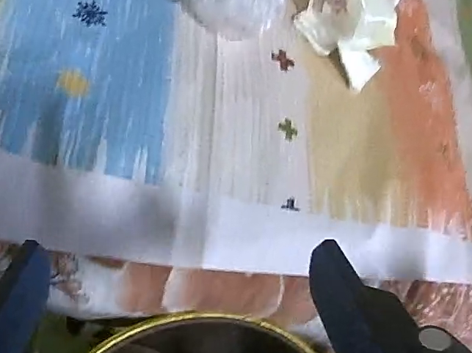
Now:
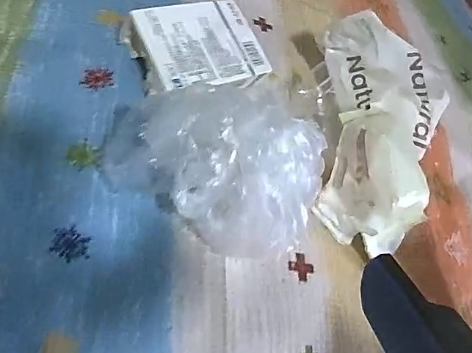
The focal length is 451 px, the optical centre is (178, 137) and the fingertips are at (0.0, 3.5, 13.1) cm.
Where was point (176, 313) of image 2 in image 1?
[174, 69]
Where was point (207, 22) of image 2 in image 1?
out of view
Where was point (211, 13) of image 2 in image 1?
out of view
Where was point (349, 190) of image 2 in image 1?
[328, 18]
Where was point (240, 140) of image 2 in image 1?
out of view
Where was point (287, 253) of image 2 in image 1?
[269, 38]
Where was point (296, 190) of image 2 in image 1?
out of view
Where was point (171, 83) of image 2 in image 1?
out of view
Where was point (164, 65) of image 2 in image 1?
out of view
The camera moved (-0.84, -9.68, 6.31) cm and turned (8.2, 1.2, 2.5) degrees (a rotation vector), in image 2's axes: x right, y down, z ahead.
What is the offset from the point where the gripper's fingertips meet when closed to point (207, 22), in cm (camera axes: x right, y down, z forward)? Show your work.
Same point in image 1: out of view, so can't triangulate
Depth ≈ 33.4 cm
Right of the camera ≈ 2.2 cm
Down from the camera ≈ -8.7 cm
Offset = (right, down, depth) - fingertips = (2.2, -8.7, 33.4) - (0.0, 3.5, 13.1) = (2.2, -12.2, 20.3) cm
Would the fingertips close on that exact spot? no
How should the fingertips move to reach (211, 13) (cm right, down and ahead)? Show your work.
Same point in image 1: out of view, so can't triangulate
Depth ≈ 34.0 cm
Right of the camera ≈ 2.5 cm
Down from the camera ≈ -9.6 cm
Offset = (right, down, depth) - fingertips = (2.5, -9.6, 34.0) - (0.0, 3.5, 13.1) = (2.5, -13.1, 20.9) cm
Would the fingertips close on that exact spot? no
